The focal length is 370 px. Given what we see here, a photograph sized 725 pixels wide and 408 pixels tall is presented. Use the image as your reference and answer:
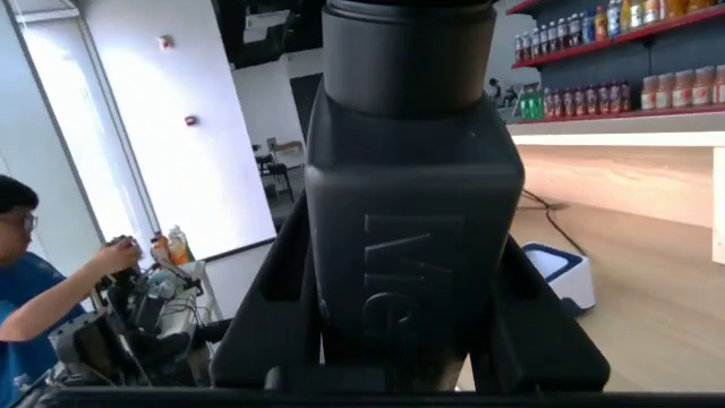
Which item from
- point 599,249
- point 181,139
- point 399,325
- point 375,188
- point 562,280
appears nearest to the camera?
point 375,188

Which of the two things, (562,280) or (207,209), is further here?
(207,209)

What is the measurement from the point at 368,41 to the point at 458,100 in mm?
19

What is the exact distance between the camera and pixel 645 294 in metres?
0.463

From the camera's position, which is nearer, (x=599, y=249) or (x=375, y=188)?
(x=375, y=188)

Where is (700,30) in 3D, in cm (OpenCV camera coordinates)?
(145.1, -75.7, 158.8)

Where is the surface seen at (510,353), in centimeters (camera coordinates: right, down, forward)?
(2.9, 2.9, 7.2)

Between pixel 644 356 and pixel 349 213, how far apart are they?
45.2cm

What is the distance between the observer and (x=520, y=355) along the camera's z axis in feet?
0.231

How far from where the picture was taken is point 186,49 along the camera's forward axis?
316.7 centimetres

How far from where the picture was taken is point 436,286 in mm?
74

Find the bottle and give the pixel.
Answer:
(530, 104)

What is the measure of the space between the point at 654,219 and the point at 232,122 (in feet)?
10.739

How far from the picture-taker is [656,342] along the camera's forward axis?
0.388m

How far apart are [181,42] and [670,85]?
3.408m

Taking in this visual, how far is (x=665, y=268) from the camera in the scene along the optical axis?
19.92 inches

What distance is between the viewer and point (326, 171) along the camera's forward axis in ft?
0.199

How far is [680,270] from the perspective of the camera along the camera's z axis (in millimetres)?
493
